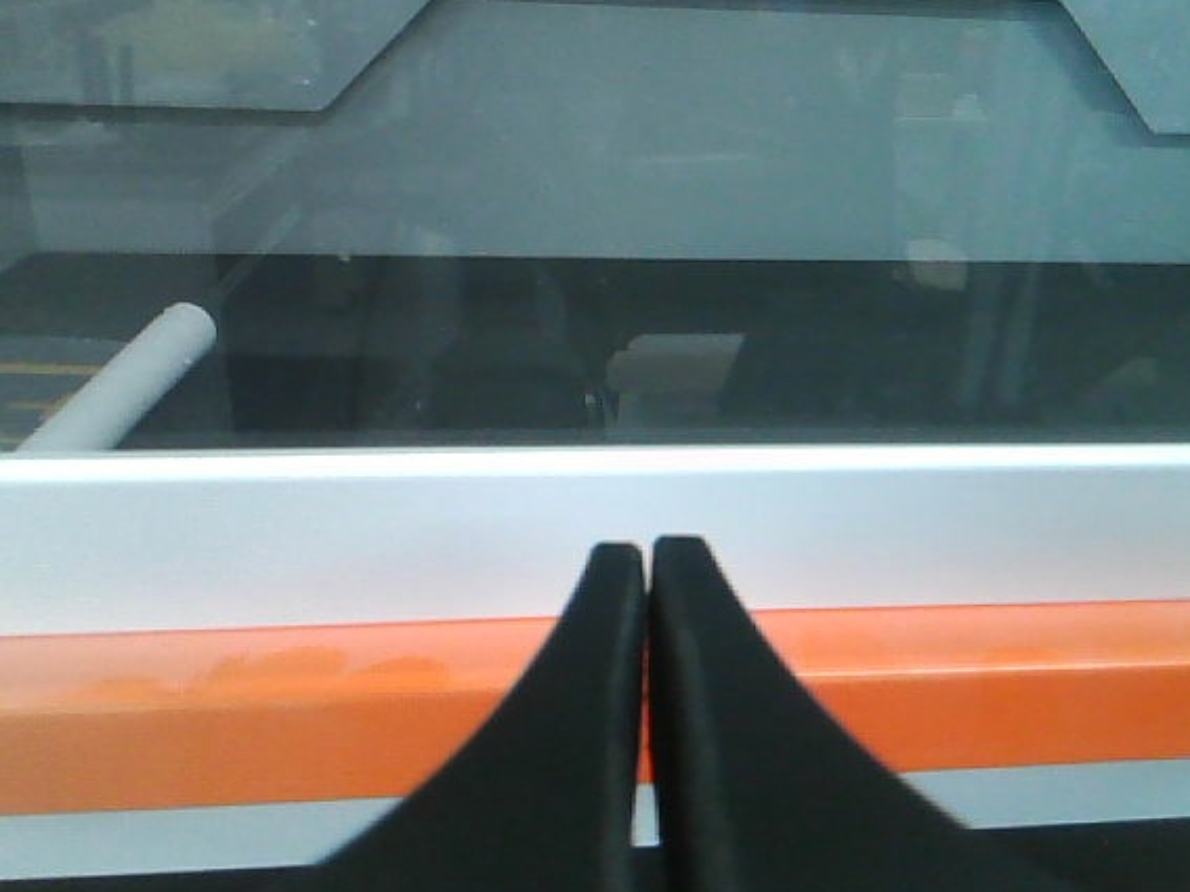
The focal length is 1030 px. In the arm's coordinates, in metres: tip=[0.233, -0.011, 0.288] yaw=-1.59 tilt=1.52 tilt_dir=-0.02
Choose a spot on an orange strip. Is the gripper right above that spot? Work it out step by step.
Orange strip: at (343, 710)
Going straight down, the gripper lands: below the picture
Error right in the picture ≈ -0.052 m
Error up in the picture ≈ 0.053 m
Picture right, in the arm's axes = (cos(yaw), sin(yaw)) = (cos(-1.59), sin(-1.59)) = (-0.019, -1.000)
Picture up, in the arm's axes = (-sin(yaw), cos(yaw)) = (1.000, -0.019)
Move = error right × picture right + error up × picture up = -0.052 × (-0.019, -1.000) + 0.053 × (1.000, -0.019) = (0.054, 0.051) m
Goal = tip + move = (0.233, -0.011) + (0.054, 0.051) = (0.287, 0.040) m
Length of the move = √(0.054² + 0.051²) = 0.074 m
Lined up (within 0.02 m)? 0.074 ≥ 0.02, so no
